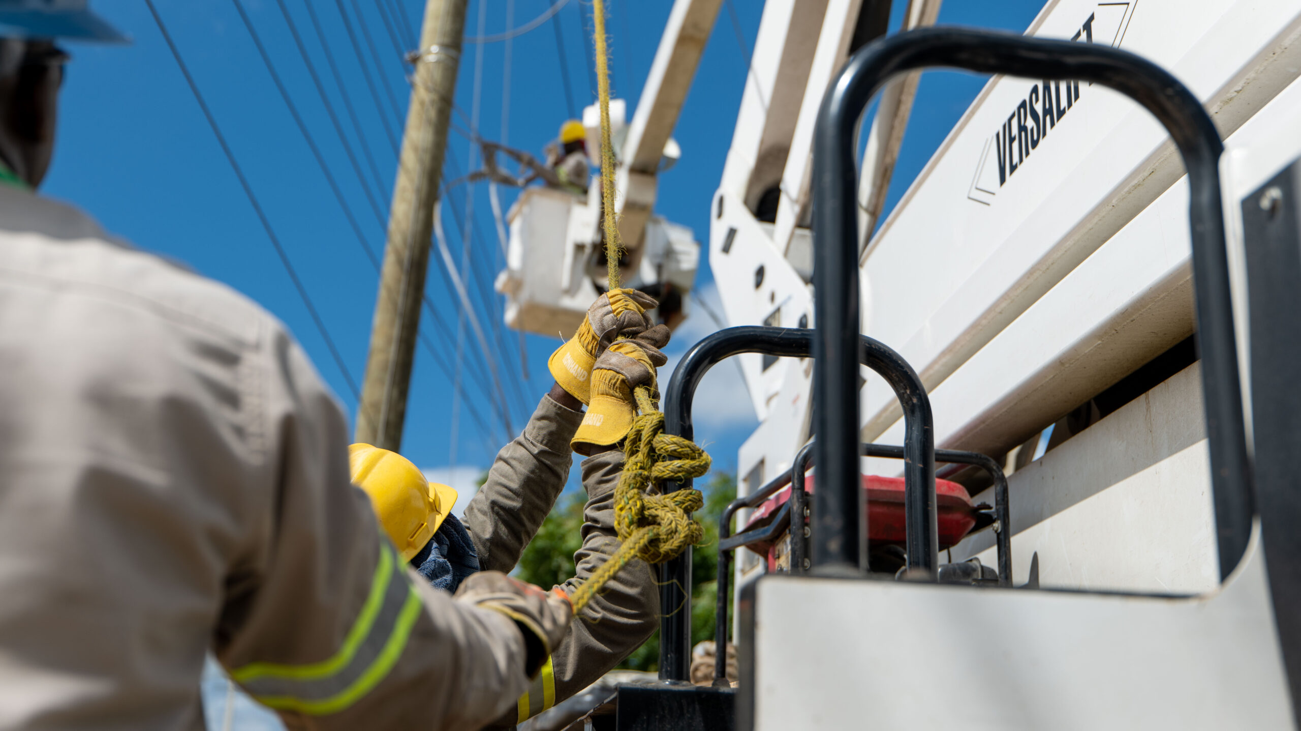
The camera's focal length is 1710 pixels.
1. Could you estimate how far the yellow leather work glove at (619, 388) is from the camera, in centimeters?
around 254 cm
2. From the camera's point of view, is pixel (15, 406) more than 300 cm away?
no
3. How far does the yellow hard hat at (401, 497) lie from the point of view of this shot, in centimeters?
around 269 cm
4. Depth to the black metal handrail at (844, 254), please. Give it in centimeters.
around 174 cm
5. How far does the camera sit from pixel (489, 524), in centimeters?
around 301 cm
6. i need the depth for pixel (255, 478)
Give it in centimeters.
around 165 cm
